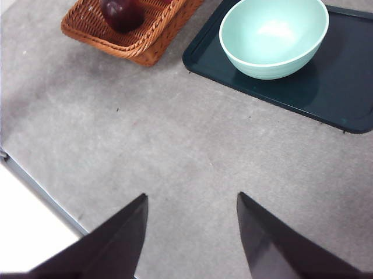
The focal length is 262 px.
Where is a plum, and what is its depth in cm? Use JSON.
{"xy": [122, 14], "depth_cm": 41.6}
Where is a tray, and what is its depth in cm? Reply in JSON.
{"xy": [343, 110], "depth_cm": 29.3}
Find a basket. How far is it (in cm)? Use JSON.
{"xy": [145, 40], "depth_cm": 34.9}
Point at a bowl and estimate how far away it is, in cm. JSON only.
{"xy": [273, 35], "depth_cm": 35.9}
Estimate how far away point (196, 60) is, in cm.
38.9
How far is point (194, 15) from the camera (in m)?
0.44
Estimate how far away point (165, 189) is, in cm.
31.8
